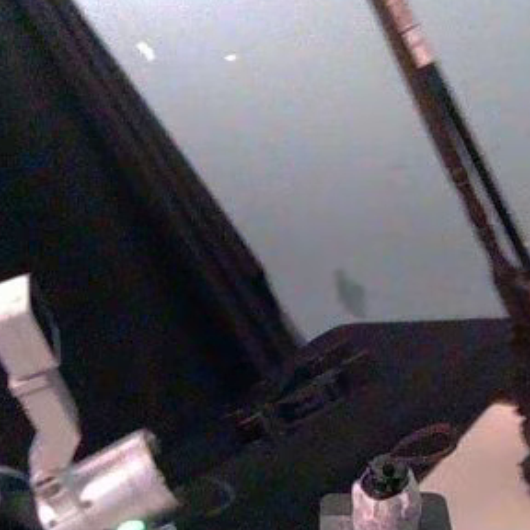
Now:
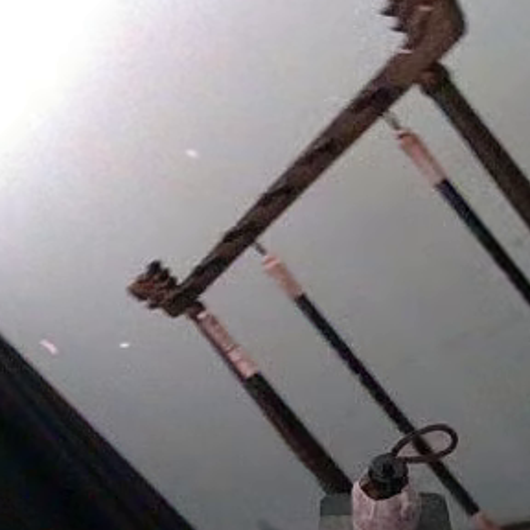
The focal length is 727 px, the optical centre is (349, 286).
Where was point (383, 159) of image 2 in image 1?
out of view
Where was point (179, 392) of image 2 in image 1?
[281, 120]
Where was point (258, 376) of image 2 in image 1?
[433, 66]
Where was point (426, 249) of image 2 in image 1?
out of view
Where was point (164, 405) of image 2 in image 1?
[261, 133]
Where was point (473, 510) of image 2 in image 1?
out of view
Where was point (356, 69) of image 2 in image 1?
out of view
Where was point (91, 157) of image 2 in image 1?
out of view
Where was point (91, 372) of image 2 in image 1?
[187, 86]
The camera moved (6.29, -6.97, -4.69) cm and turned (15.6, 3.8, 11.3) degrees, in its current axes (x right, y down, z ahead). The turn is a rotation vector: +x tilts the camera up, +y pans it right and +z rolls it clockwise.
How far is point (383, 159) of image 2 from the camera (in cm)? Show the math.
In image 1: out of view, so can't triangulate
Depth ≈ 52.7 cm
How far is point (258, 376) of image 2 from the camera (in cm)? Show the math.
In image 1: (433, 66)
Lens distortion: small
Corrected for the turn = (433, 66) rotated by (-15.6, -3.8, -11.3) degrees = (358, 263)
Parallax in y = 263 - 376 = -113 px
Pixels from centre = 263 - 286 = -23 px
Depth = (focal length · move down - pixels from centre · move ahead) / parallax = (727 · (-6.97) - (-23) · (-4.69)) / (-113) = (-5067.19 - 107.87) / (-113) = -5175.06 / (-113) = 45.8 cm
